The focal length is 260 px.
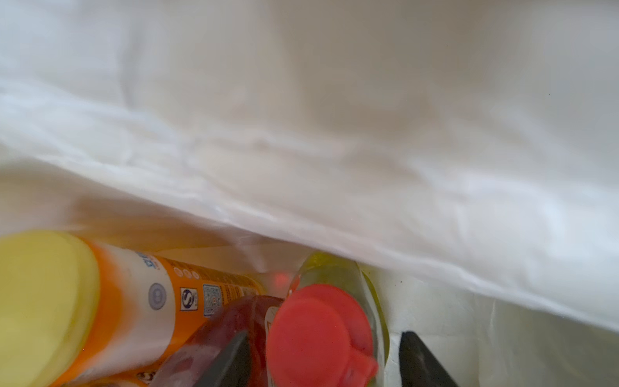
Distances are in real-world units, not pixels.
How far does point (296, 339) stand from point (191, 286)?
111 mm

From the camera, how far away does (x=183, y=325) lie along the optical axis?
14.1cm

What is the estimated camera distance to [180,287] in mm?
146

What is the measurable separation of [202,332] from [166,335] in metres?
0.04

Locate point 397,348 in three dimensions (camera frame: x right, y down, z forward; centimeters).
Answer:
(7.9, 12.8, 22.7)

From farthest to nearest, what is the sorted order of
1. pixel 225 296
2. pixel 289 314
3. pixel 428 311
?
pixel 428 311 > pixel 225 296 > pixel 289 314

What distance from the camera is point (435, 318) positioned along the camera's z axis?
22.9 cm

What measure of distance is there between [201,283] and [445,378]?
0.14m

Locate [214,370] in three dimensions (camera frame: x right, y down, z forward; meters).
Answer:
(-0.027, 0.047, 0.076)

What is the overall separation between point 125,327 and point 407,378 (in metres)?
0.11

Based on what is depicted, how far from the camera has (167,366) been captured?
90 mm

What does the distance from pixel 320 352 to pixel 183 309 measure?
107mm

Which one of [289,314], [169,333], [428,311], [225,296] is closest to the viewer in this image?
[289,314]

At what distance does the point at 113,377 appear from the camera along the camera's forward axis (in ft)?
0.38

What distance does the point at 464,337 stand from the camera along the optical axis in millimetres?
219

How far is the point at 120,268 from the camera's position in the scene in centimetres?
11.5

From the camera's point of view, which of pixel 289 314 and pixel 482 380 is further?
pixel 482 380

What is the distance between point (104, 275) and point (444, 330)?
24.6 cm

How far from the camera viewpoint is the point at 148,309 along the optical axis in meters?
0.12

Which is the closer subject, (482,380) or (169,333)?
(169,333)

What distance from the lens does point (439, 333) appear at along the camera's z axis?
224 mm

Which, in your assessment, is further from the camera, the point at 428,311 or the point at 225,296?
the point at 428,311

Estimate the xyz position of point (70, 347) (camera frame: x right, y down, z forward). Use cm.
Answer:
(-8.0, 4.8, 9.2)
